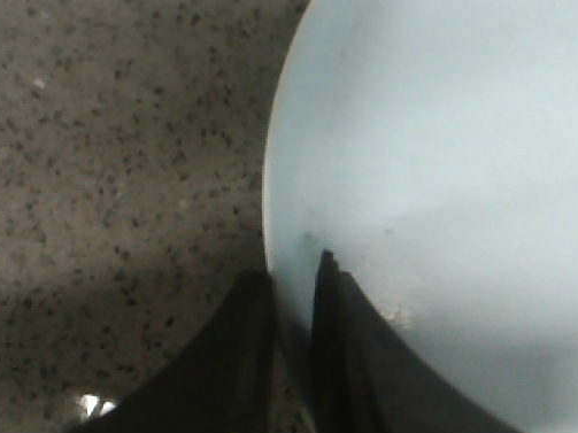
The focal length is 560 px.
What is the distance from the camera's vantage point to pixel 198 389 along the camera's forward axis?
7.5 cm

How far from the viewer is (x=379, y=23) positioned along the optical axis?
136mm

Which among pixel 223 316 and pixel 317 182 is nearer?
pixel 223 316

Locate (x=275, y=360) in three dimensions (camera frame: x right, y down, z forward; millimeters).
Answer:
(-3, 33, 134)

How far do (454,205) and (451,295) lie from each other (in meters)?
0.022

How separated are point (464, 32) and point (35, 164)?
10.8cm

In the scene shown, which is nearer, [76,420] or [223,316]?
[223,316]

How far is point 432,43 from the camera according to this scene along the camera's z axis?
0.136m

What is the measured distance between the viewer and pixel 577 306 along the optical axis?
0.137 m

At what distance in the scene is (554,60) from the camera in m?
0.137

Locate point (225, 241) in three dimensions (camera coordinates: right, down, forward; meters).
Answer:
(-0.015, 0.006, 0.133)

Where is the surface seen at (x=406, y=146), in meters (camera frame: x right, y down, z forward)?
(0.029, -0.017, 0.137)

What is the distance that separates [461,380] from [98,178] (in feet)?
0.323

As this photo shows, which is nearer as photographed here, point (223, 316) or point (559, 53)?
point (223, 316)

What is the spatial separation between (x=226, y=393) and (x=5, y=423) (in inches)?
3.31

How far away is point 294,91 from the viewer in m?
0.135

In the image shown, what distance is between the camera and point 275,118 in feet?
0.441

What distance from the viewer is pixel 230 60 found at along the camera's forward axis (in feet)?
0.438

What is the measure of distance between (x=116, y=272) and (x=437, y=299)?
76 millimetres

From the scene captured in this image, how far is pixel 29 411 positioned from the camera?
0.132m

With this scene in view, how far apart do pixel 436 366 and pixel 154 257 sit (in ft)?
0.235
